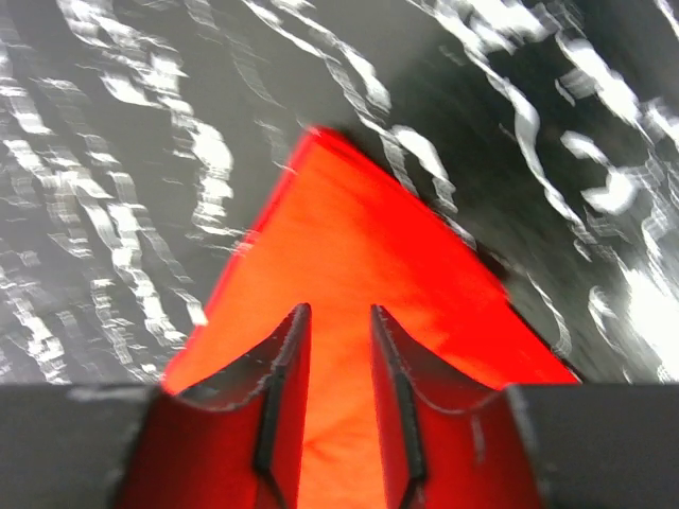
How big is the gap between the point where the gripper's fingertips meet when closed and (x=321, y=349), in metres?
0.097

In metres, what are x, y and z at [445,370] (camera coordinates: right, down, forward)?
(0.021, 0.023, 0.087)

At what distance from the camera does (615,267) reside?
165mm

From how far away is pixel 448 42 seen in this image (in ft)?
0.551

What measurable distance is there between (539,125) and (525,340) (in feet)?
0.309

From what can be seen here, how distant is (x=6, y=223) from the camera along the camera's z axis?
0.382m

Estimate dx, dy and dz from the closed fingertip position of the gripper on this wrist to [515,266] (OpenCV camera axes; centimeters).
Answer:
(7.8, -1.6, 3.4)

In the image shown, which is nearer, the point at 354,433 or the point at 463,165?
the point at 463,165

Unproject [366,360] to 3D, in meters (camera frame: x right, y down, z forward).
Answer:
(0.013, 0.056, 0.231)

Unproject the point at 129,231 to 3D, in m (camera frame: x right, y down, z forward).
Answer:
(-0.156, -0.020, 0.302)

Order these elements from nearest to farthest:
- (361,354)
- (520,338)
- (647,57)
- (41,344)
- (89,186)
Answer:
(647,57), (520,338), (361,354), (89,186), (41,344)

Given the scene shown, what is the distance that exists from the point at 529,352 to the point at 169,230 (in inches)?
9.14

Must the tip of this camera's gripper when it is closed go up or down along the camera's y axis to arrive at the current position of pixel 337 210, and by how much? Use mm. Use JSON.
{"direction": "up", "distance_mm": 44}

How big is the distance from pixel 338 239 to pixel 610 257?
0.397 ft

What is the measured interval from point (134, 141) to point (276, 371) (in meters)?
0.243

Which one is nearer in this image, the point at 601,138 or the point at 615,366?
the point at 601,138

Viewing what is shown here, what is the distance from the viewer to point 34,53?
0.945ft

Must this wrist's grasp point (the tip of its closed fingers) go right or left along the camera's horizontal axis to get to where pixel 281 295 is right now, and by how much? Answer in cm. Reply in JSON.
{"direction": "left", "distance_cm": 3.5}

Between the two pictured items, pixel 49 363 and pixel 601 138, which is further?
pixel 49 363

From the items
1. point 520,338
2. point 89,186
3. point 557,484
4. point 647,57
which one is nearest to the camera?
point 557,484

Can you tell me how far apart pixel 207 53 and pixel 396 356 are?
20.3cm

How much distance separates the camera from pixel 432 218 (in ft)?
0.627

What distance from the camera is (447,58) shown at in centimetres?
17.0

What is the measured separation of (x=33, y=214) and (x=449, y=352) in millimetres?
366

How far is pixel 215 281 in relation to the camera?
0.276m

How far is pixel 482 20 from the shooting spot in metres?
0.160

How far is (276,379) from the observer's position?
0.272 ft
